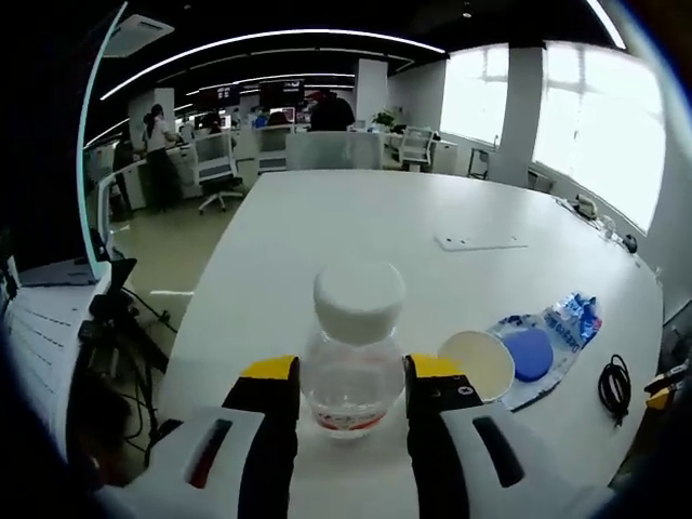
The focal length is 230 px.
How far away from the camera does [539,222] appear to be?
625 millimetres

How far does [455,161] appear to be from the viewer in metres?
3.07

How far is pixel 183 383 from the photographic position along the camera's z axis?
170 mm

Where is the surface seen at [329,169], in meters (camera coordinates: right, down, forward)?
(-0.102, -0.376, 0.922)

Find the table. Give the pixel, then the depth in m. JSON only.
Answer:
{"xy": [357, 216], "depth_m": 0.515}

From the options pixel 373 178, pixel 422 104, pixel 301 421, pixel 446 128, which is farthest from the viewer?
pixel 422 104

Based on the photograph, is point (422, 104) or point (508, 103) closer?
point (508, 103)

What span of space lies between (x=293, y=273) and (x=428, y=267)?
0.727 feet

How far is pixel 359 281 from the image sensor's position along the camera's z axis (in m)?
0.07

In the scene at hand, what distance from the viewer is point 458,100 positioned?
3127 millimetres

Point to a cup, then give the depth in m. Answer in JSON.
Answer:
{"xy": [479, 362], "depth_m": 0.160}

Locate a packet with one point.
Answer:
(571, 316)

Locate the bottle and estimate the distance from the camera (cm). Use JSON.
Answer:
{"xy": [353, 351], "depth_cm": 7.9}

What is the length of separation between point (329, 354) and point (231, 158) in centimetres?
263.3

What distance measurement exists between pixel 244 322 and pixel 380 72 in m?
6.33

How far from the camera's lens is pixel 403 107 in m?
5.03

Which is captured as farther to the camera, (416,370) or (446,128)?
(446,128)

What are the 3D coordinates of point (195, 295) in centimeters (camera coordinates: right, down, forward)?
(-23.7, 5.7, 28.0)

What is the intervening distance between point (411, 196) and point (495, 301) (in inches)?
17.01

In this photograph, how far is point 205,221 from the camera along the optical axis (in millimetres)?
2063

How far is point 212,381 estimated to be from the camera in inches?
7.21
